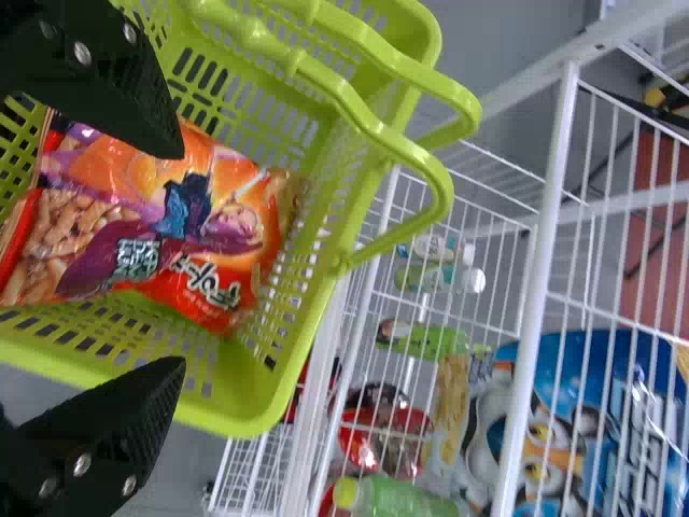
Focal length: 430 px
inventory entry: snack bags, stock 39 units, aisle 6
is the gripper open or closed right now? the gripper is open.
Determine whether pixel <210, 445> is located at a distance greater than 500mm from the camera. Yes
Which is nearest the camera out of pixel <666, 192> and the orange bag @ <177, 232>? The orange bag @ <177, 232>
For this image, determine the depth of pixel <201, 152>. 325mm
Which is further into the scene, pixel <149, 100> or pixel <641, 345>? Pixel <641, 345>
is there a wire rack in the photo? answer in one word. yes
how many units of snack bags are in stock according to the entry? the entry lists 39 units in stock.
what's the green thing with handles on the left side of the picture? it's a green plastic shopping basket.
